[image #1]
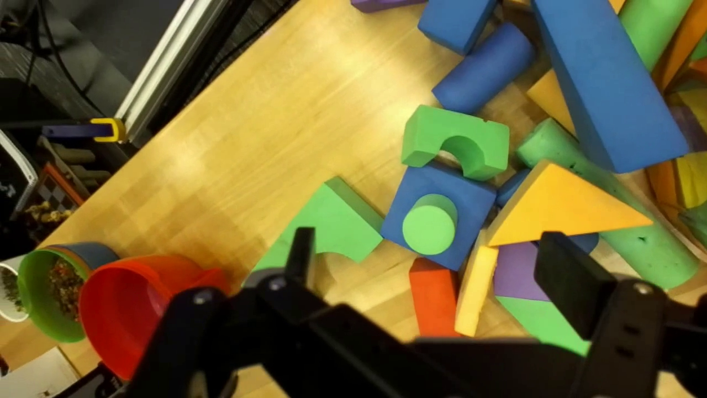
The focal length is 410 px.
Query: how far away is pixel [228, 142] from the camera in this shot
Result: about 43.2 cm
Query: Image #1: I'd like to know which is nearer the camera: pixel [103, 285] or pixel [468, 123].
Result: pixel [468, 123]
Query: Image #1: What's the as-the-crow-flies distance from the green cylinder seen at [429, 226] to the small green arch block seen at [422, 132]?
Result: about 7.1 cm
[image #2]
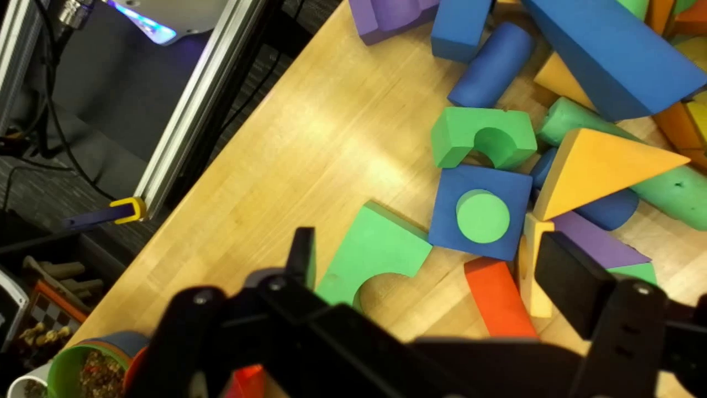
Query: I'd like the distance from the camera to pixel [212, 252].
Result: about 46.1 cm
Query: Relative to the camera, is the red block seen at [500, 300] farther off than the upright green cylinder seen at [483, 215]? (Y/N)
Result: Y
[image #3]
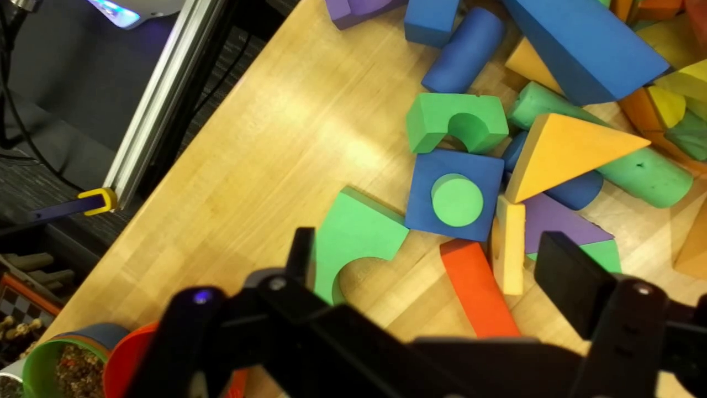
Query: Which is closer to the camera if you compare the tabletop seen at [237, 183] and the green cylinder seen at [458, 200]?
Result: the green cylinder
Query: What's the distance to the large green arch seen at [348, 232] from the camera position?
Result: about 38.4 cm
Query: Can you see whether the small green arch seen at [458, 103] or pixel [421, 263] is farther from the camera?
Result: pixel [421, 263]
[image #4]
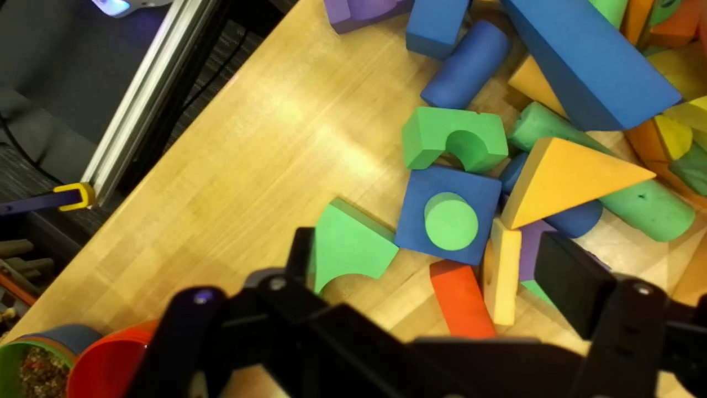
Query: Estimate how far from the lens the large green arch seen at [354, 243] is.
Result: about 36.4 cm
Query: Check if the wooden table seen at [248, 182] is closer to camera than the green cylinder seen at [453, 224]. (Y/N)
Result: N
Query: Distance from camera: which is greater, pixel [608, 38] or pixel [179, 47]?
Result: pixel [179, 47]
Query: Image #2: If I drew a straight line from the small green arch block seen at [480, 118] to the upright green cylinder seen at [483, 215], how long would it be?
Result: about 8.3 cm
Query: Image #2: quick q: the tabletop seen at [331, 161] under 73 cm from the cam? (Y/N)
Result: Y
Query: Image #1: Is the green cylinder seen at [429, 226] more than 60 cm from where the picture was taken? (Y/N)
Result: N
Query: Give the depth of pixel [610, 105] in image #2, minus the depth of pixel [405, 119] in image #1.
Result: -7.6 cm
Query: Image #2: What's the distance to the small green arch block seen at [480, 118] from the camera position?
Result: about 33.3 cm
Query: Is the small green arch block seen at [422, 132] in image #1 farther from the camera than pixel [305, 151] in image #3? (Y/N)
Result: N
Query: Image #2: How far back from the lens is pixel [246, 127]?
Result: about 43.3 cm
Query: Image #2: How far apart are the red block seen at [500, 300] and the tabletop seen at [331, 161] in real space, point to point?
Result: about 20.8 cm
